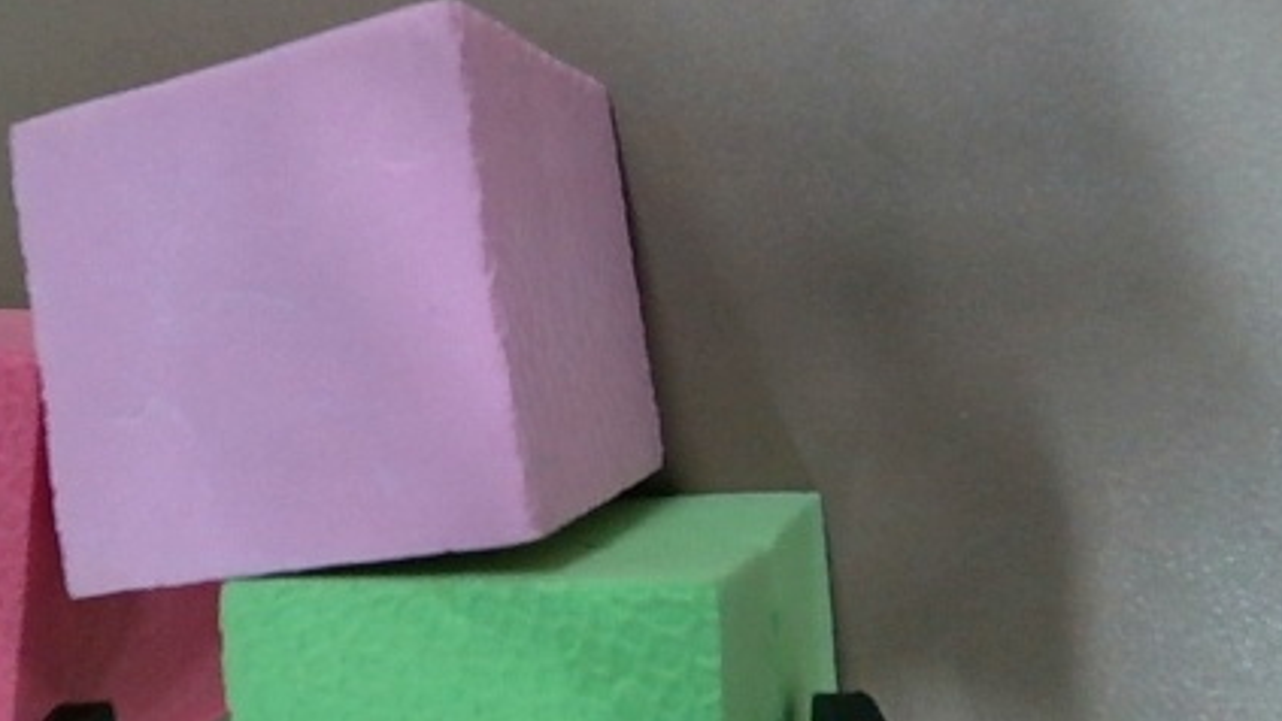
The width across the pink block at column 334, row 298 works out to 0.055 m.
Based on the photo, the length of the pink block at column 334, row 298 is estimated at 0.078 m.
